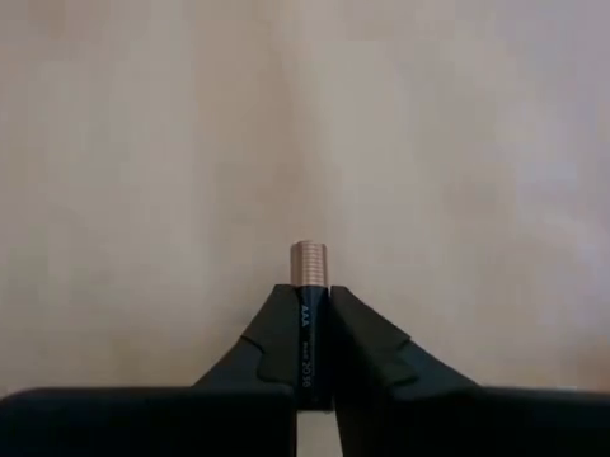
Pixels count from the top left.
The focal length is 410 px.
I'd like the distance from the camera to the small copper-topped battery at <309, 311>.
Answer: Close to 9.3 cm.
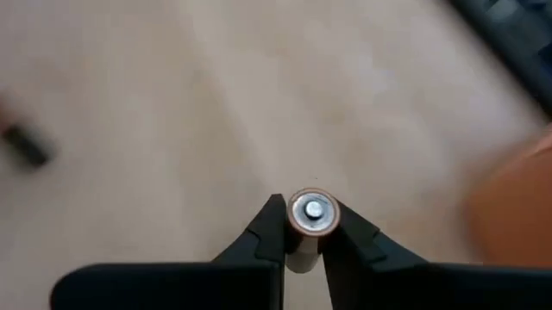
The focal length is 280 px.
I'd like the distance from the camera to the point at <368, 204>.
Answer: Close to 17.8 cm.
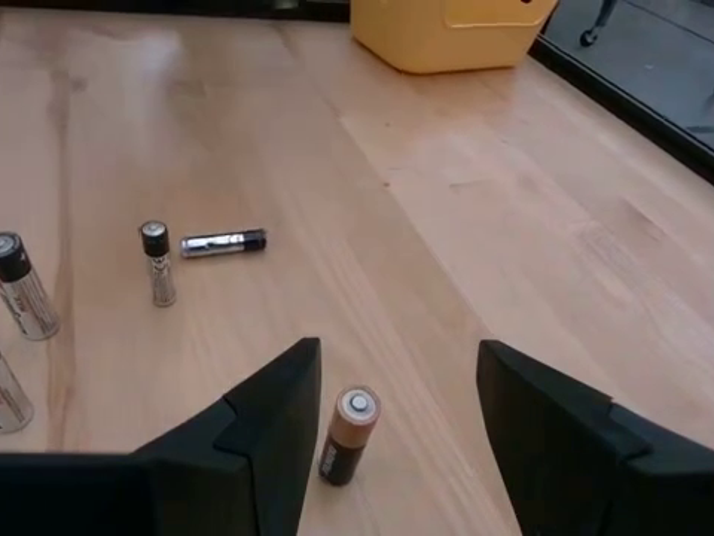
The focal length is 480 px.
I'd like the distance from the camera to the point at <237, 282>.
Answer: Close to 24.1 cm.
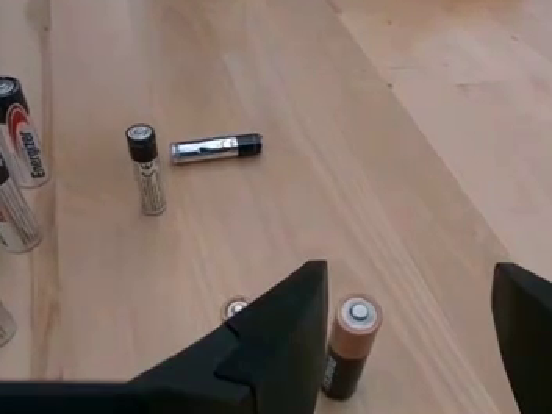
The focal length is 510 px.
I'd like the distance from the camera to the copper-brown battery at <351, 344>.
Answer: Close to 14.9 cm.
